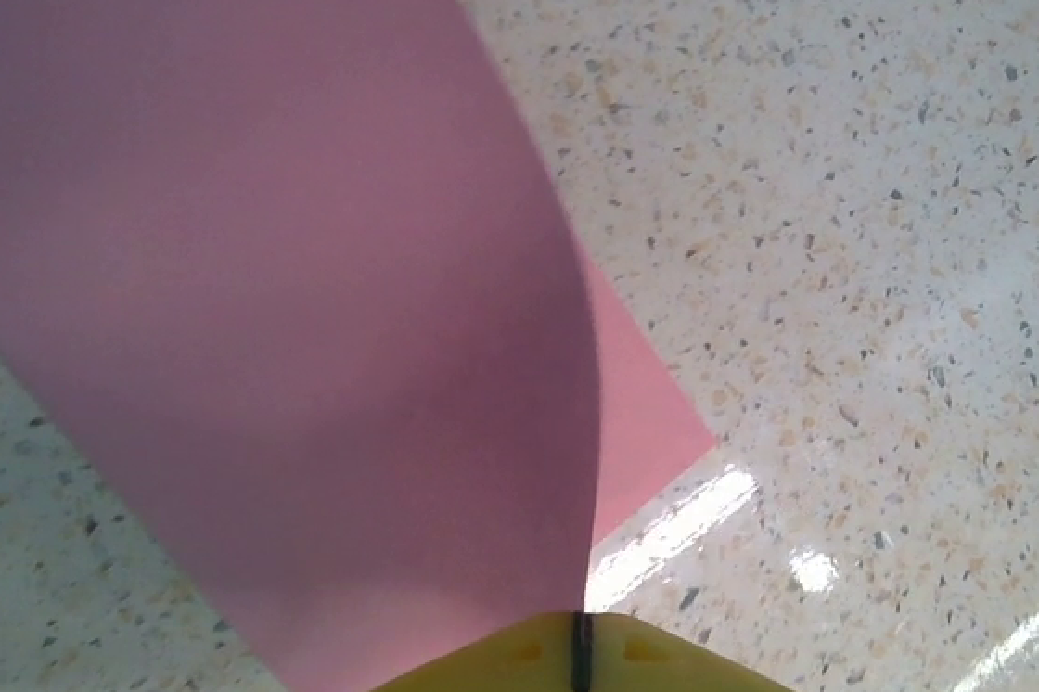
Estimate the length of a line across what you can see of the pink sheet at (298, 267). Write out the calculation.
Physical span ≈ 9.8 cm
Endpoints: (51, 411), (526, 135)
Span in the image = √((526 − 51)² + (411 − 135)²) = 549 px
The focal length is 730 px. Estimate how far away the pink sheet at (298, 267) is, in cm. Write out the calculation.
Distance from the camera = focal length × physical span ÷ span in the image = 730 × 9.8 ÷ 549 = 13.0 cm
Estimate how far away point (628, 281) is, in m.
0.15
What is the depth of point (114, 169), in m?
0.12
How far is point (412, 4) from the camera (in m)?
0.14
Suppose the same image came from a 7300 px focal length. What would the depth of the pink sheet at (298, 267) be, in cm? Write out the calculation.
Distance from the camera = focal length × physical span ÷ span in the image = 7300 × 9.8 ÷ 549 = 130.3 cm
